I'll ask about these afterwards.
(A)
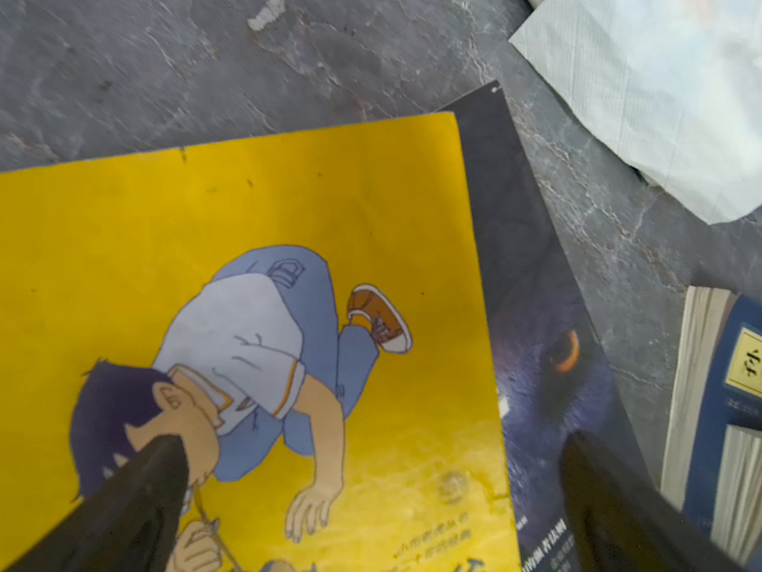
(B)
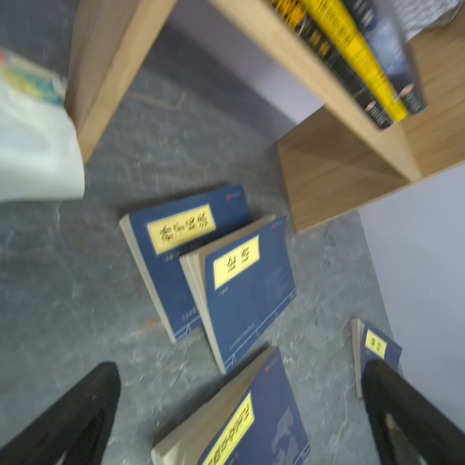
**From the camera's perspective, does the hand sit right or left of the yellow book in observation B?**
left

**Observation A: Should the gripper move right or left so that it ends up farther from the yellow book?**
right

